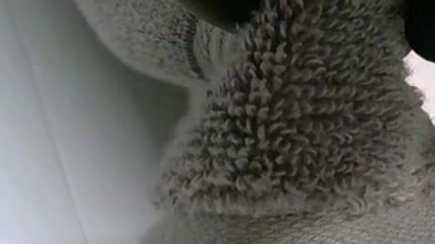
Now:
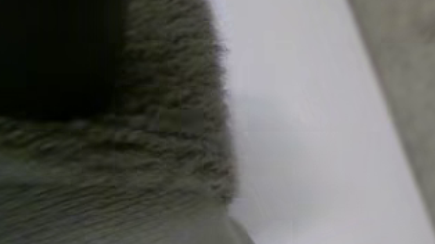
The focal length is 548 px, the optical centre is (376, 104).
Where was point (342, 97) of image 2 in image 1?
out of view
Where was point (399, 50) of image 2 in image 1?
out of view
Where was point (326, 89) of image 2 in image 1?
out of view
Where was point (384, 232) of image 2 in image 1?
out of view
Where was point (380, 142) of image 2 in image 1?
out of view
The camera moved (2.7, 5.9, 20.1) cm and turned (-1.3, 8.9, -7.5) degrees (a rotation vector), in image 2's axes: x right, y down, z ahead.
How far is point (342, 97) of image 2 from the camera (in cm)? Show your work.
Match in image 1: out of view, so can't triangulate
Estimated depth ≈ 48.5 cm
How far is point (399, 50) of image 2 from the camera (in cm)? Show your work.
Match in image 1: out of view, so can't triangulate
Estimated depth ≈ 54.3 cm
